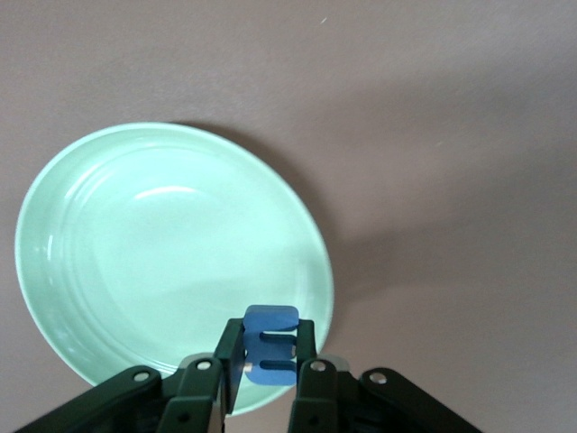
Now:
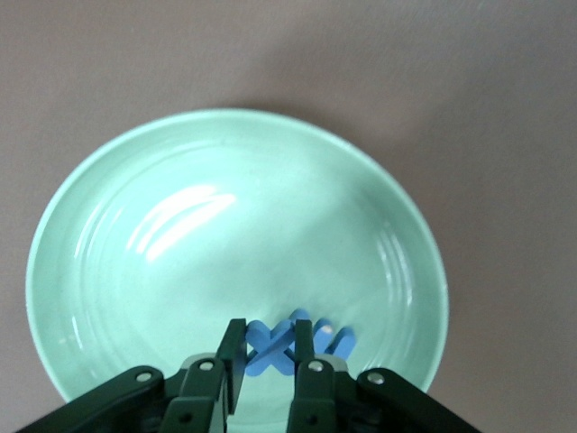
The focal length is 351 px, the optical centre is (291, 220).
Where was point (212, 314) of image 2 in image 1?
[158, 271]
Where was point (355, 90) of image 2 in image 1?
[330, 160]
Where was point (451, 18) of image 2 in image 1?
[417, 142]
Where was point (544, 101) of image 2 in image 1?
[457, 227]
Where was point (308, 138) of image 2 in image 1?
[277, 184]
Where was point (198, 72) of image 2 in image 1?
[223, 94]
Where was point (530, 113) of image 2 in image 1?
[444, 231]
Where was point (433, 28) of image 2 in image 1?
[402, 143]
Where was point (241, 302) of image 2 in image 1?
[183, 272]
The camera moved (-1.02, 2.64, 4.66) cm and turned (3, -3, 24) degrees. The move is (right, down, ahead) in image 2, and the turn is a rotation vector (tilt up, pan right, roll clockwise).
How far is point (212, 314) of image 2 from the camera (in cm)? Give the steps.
Same point in image 1: (158, 271)
Lens distortion: small
Without the rotation = (158, 271) rotated by (-3, 3, -24) degrees = (212, 334)
Shift in y = 334 − 314 = 20 px
Pixels from centre = 334 − 220 = 114 px
Depth = (focal length × move down − pixels from centre × move ahead) ÷ shift = (351 × 2.64 − 114 × 4.66) ÷ 20 = (926.64 − 531.24) ÷ 20 = 395.4 ÷ 20 = 19.8 cm
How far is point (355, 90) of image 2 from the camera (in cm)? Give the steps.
Same point in image 1: (330, 160)
Lens distortion: small
Without the rotation = (330, 160) rotated by (-3, 3, -24) degrees = (324, 164)
Shift in y = 164 − 90 = 74 px
Pixels from centre = 164 − 220 = -56 px
Depth = (focal length × move down − pixels from centre × move ahead) ÷ shift = (351 × 2.64 − (-56) × 4.66) ÷ 74 = (926.64 − (-260.96)) ÷ 74 = 1187.6 ÷ 74 = 16.0 cm
